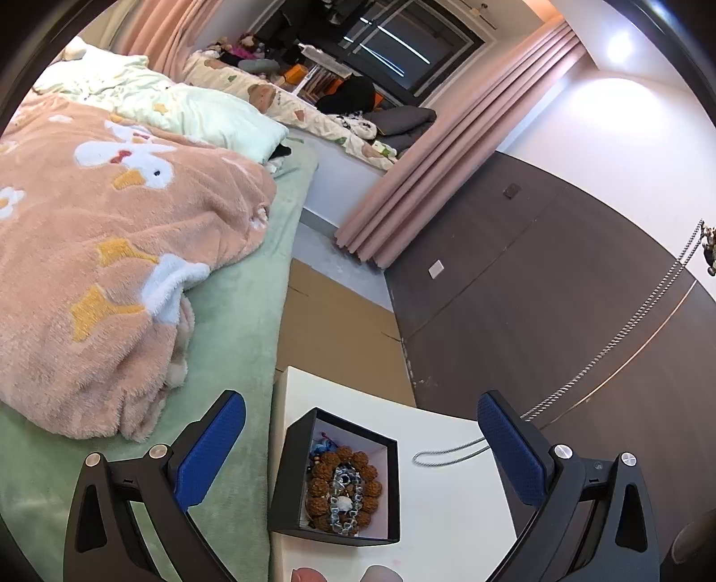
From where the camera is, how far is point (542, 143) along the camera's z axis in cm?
111.8

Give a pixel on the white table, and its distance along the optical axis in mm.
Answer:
(448, 515), 302 mm

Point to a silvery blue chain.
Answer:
(345, 493)

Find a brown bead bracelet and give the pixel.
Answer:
(322,475)

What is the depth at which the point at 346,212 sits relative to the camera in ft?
5.496

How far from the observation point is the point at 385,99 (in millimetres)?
1862

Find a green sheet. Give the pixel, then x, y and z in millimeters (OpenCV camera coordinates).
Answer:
(242, 314), at (-152, 3, 336)

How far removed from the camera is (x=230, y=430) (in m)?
0.092

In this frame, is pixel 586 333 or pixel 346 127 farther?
pixel 346 127

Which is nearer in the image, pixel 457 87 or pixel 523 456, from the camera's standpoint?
pixel 523 456

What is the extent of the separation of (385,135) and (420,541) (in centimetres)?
190.3

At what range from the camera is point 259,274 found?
16.21 inches

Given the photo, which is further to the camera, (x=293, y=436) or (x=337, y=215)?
(x=337, y=215)

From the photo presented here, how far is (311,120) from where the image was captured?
1.259 meters

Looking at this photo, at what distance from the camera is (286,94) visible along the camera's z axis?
3.775 ft

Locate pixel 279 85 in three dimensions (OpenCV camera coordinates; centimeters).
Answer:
(-47.4, -133.5, 116.5)

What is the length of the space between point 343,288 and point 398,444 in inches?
45.36

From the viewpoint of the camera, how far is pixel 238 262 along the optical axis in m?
0.394

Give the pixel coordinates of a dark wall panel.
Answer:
(560, 278)

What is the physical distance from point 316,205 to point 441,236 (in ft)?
2.601

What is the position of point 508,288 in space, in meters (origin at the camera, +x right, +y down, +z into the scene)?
(0.609, -0.096, 1.015)

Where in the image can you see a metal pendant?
[709, 251]

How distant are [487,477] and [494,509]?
67 millimetres
